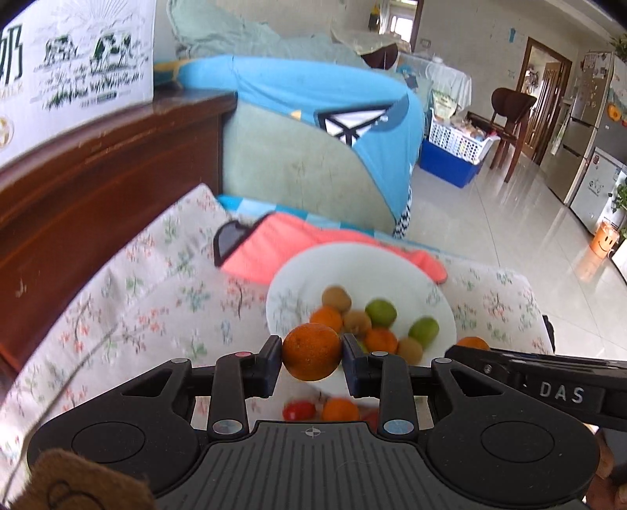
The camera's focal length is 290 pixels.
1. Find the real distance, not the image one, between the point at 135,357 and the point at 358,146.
About 0.38 m.
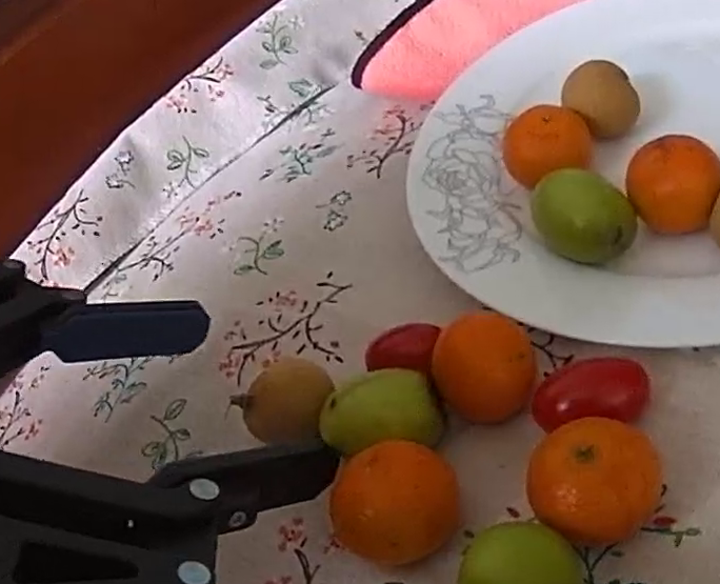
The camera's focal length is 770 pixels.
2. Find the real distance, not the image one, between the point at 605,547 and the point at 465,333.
About 0.07 m.
